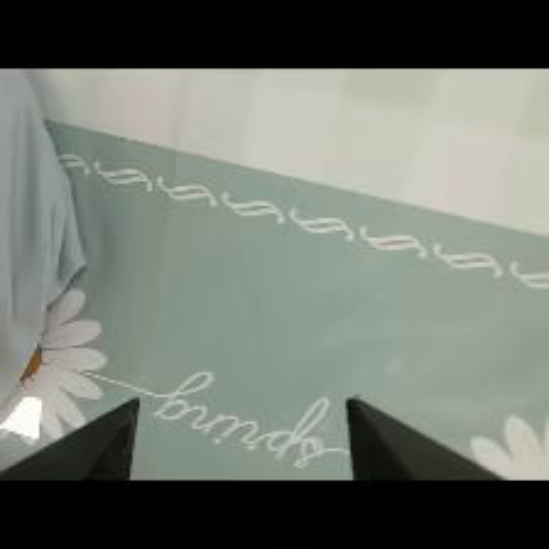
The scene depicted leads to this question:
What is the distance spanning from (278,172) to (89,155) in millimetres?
99

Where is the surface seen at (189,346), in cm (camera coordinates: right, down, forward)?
(-2.7, 2.4, 31.7)

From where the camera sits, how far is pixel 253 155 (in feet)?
0.902

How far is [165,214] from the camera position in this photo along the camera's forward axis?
0.967 ft

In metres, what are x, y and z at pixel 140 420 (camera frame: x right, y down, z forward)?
(-0.058, 0.069, 0.337)

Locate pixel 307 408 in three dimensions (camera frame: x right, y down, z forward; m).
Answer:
(0.038, 0.057, 0.312)

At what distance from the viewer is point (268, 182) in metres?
0.278

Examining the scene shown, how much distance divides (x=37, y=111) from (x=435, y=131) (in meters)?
0.195

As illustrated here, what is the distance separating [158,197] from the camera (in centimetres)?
29.2

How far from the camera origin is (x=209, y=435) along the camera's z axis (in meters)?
0.330

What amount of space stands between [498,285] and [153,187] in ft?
0.584

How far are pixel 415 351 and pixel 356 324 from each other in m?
0.033

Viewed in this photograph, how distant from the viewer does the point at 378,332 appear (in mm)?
291

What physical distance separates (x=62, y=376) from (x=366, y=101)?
229 millimetres

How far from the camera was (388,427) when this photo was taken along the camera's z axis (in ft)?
0.548

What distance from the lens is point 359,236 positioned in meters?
0.277

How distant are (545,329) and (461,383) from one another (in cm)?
4.7

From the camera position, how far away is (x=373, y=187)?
0.880 ft
